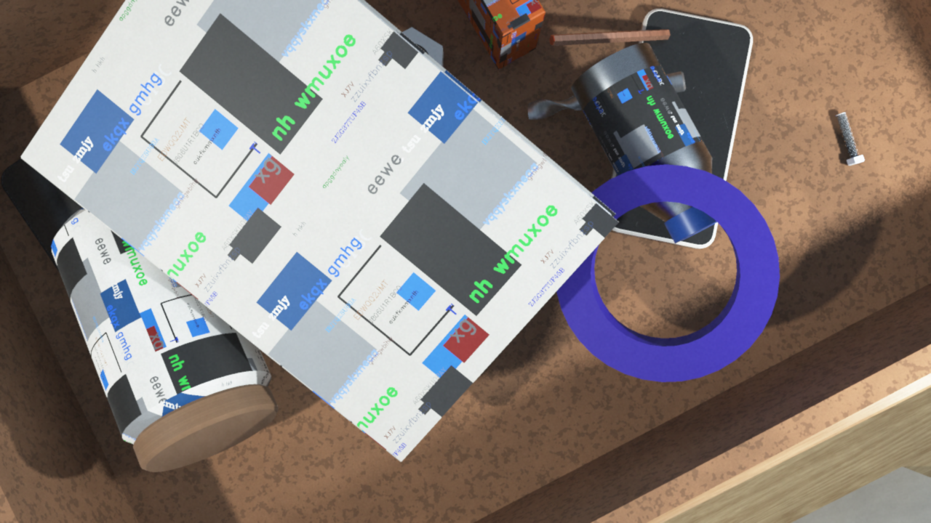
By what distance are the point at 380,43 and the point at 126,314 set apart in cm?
18.9

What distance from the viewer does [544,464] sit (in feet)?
1.790

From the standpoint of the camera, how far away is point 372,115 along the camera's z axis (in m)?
0.420

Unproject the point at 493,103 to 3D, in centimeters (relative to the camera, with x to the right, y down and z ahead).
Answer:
(1.8, -10.0, 55.6)

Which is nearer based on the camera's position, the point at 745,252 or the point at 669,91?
the point at 745,252

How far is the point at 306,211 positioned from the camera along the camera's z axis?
435mm

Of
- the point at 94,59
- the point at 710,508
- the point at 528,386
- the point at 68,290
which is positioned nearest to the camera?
the point at 94,59

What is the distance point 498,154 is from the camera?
1.374 feet

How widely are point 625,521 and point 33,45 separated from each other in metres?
0.427

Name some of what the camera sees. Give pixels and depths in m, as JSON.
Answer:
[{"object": "jar", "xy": [160, 351], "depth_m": 0.441}, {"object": "bottle", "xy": [644, 126], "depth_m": 0.478}]

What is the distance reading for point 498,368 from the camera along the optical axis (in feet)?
1.799

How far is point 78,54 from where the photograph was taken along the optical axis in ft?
1.814

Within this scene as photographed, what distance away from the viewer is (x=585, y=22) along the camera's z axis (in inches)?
21.95

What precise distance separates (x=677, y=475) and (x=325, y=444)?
0.224m

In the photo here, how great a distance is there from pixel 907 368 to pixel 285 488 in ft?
1.180

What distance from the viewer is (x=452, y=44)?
55.7 cm

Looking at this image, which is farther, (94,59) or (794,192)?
(794,192)

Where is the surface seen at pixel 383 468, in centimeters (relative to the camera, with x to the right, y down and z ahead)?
(-5.1, 12.9, 54.6)
